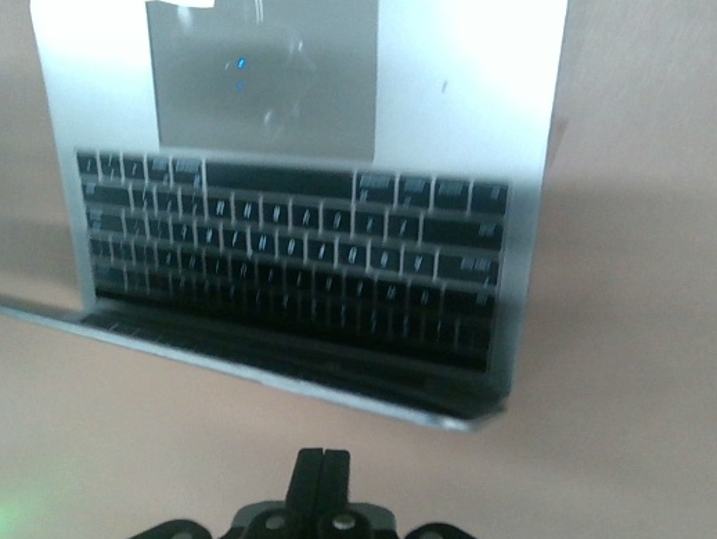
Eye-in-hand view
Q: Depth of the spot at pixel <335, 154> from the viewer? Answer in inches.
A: It's 11.0 inches away.
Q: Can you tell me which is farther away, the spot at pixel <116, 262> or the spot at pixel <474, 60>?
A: It would be the spot at pixel <116, 262>.
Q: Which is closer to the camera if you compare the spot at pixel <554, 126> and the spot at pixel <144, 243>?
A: The spot at pixel <554, 126> is in front.
